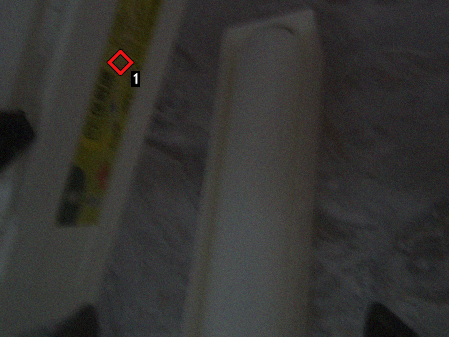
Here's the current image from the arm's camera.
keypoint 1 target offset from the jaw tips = 7 centimetres to the left, 7 centimetres up, 11 centimetres forward.
